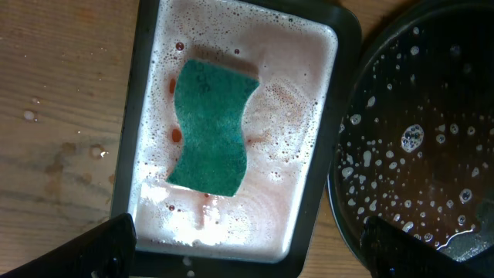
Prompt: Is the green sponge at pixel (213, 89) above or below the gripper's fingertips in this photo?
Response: In the photo, the green sponge at pixel (213, 89) is above the gripper's fingertips.

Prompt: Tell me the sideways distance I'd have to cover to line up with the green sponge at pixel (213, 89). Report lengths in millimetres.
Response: Something like 31 mm to the left.

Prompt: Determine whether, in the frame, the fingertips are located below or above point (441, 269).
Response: The fingertips appear above point (441, 269) in the frame.

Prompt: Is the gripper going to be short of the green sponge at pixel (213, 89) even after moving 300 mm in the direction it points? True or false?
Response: False

